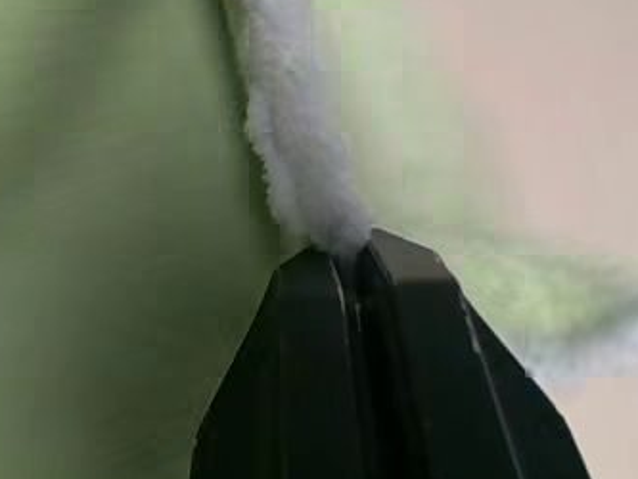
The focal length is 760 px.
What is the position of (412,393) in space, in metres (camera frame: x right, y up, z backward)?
(0.008, -0.013, -0.064)

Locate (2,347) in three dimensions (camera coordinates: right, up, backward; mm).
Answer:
(-38, -13, -89)

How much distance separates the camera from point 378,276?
0.08 m

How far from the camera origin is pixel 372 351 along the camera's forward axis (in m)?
0.07

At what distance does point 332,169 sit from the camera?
0.09 m

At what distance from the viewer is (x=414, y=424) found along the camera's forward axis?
0.06 m

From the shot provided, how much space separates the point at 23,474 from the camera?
85mm

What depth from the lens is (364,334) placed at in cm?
7.7

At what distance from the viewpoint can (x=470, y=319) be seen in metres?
0.07

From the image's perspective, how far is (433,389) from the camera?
6.4 centimetres

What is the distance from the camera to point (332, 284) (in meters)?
0.08
